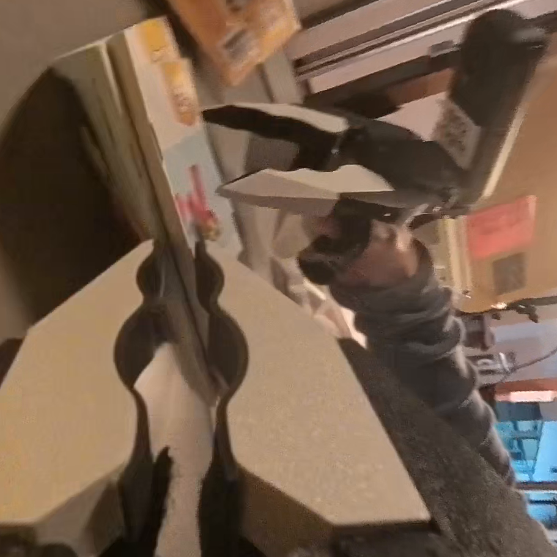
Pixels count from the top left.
What depth would a depth sensor at the camera report for the spot at pixel x=45, y=389 (cm)? Round it.
=> 8
What depth would a depth sensor at the camera report for the spot at pixel x=503, y=44 (cm)? Round it.
=> 29
What depth would a depth sensor at the camera report for the spot at pixel x=542, y=254 (cm)? Round it.
=> 77
